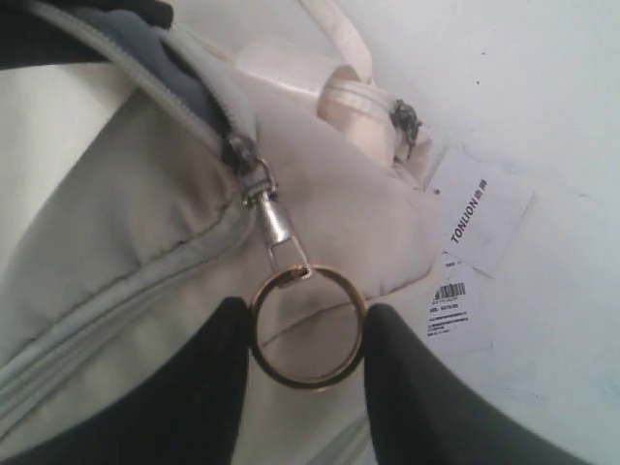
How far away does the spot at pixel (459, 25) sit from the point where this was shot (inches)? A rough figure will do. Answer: Maybe 14 inches.
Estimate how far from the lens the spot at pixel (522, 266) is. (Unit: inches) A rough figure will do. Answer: About 13 inches from the camera.
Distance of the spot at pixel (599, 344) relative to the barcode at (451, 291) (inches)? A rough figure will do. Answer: Close to 4 inches.
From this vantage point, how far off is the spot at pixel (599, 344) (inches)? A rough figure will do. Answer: Close to 13 inches.
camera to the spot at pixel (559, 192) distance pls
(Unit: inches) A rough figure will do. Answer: About 13 inches from the camera.
